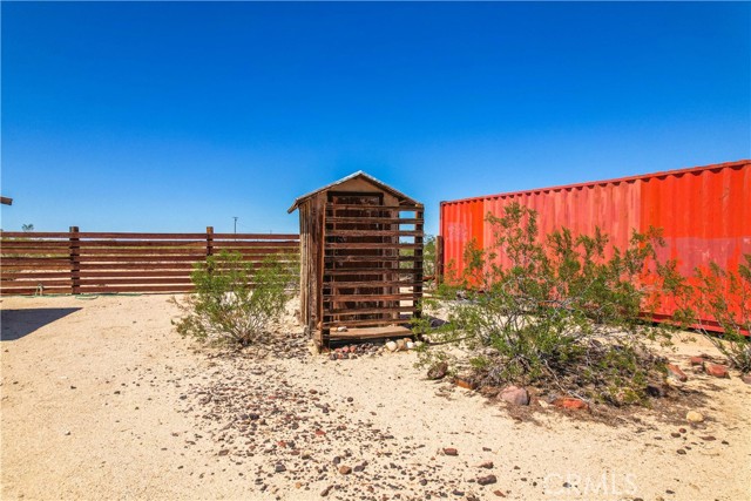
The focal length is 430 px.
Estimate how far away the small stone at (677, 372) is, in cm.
524.8
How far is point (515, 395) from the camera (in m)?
4.56
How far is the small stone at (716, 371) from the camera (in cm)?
541.0
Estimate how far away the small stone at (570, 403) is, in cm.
435.5
